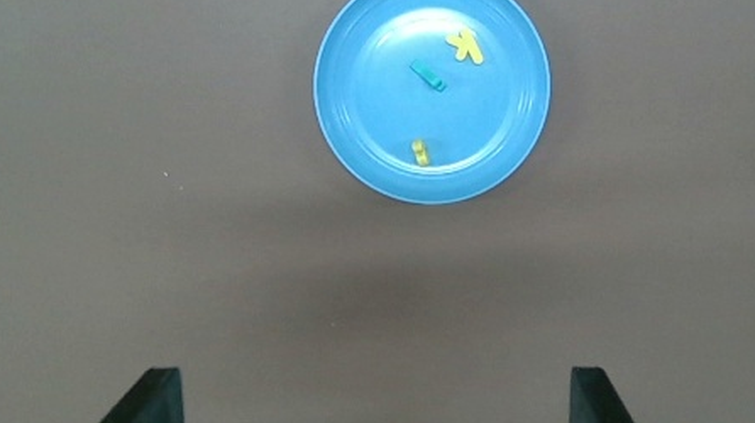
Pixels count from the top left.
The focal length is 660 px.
Give the distance from the end effector fingertips to the blue plate seen at (427, 126). Use centimetres. Leave out the unit. 41.1
